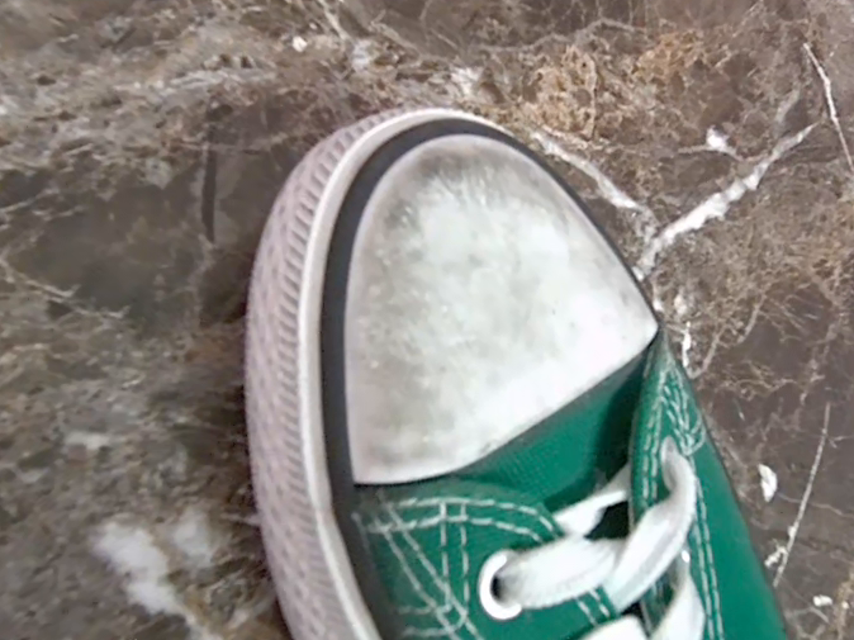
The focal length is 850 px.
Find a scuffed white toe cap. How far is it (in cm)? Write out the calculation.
Location: (497, 300)
Opposite edges: (371, 195), (527, 429)
Size in pixels = √((527 − 371)² + (429 − 195)²) = 281 px
Real size ≈ 4.2 cm
Distance = focal length × real size ÷ size in pixels = 850 × 4.2 ÷ 281 = 12.7 cm
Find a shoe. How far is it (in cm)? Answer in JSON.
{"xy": [522, 586], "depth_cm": 13.1}
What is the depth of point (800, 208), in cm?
25.8
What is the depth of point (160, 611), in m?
0.14
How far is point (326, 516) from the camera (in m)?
0.13
